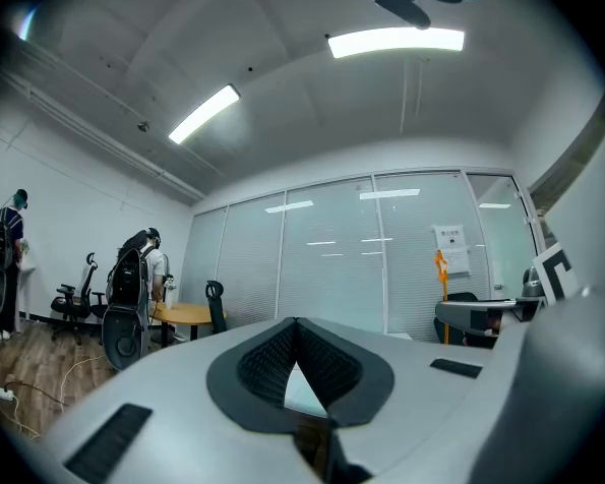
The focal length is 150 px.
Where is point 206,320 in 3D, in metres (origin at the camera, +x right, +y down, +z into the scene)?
(-0.966, 0.801, 1.305)

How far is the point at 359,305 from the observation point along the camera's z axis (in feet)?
4.407

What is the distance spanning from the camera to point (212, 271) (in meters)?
2.178

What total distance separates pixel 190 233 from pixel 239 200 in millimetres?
1420

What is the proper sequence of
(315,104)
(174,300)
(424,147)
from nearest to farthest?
(424,147) → (315,104) → (174,300)

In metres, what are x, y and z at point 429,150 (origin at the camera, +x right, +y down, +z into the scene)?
(1.592, -1.140, 1.435)

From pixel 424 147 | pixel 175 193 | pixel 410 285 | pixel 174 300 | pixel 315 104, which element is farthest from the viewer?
pixel 175 193

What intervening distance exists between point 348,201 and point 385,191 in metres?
0.440

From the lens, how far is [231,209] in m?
2.389

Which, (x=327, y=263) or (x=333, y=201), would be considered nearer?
(x=327, y=263)

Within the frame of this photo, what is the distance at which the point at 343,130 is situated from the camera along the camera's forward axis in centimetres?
200.0

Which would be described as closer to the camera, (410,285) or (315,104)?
(410,285)

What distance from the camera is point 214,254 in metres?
2.256

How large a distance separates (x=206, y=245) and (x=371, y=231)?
2.525 meters

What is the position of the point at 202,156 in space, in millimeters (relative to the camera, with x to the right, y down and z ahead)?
(-2217, -1928, 2807)

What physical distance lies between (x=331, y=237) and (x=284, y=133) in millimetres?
2161

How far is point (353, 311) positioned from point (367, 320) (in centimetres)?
15.8

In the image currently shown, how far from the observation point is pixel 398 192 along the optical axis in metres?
1.489

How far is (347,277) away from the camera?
4.790ft

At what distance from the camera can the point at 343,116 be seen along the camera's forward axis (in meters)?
2.044

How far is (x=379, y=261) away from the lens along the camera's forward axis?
1.386 metres

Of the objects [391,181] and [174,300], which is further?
[174,300]

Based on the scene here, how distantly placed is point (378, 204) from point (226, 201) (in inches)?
93.81
